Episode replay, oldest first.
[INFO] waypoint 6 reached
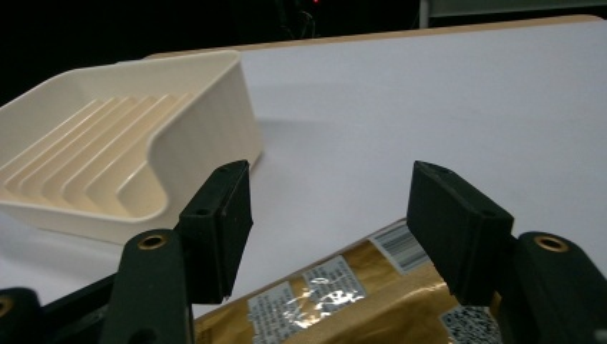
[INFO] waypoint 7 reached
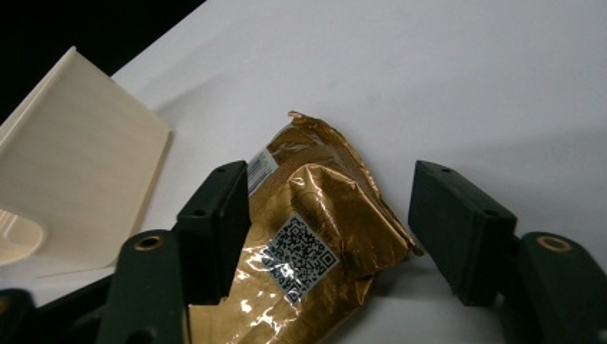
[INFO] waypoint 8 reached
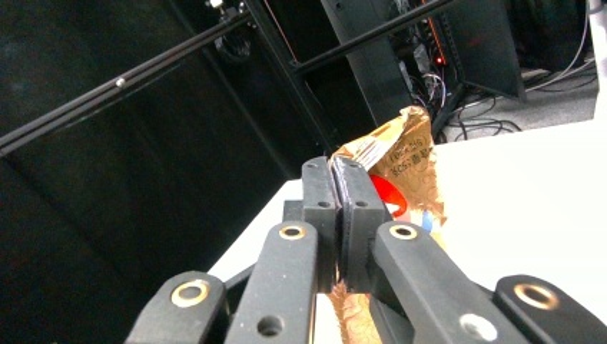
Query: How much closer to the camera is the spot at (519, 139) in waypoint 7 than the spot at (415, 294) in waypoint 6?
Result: 3.5 cm.
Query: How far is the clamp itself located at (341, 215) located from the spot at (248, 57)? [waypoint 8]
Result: 143.8 cm.
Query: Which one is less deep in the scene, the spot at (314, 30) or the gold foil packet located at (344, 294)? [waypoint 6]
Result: The gold foil packet located at (344, 294).
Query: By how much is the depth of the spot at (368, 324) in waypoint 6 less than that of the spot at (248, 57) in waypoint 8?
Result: 126.7 cm.
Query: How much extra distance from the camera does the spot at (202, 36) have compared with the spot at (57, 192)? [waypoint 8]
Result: 27.4 cm.
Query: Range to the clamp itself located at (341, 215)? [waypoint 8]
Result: 8.7 cm.
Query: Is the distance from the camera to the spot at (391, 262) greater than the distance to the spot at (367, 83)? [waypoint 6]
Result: No.
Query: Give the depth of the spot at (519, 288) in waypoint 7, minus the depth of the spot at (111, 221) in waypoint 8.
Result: -95.3 cm.
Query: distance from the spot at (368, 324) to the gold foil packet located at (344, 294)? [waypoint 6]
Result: 1.8 cm.
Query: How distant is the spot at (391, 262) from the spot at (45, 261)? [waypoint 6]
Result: 27.8 cm.
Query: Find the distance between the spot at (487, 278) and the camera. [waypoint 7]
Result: 6.8 cm.
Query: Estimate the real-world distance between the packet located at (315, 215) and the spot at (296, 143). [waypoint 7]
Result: 3.7 cm.
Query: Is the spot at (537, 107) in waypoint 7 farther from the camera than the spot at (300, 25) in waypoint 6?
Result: No.
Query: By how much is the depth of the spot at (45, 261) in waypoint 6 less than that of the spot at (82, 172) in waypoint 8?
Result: 71.6 cm.
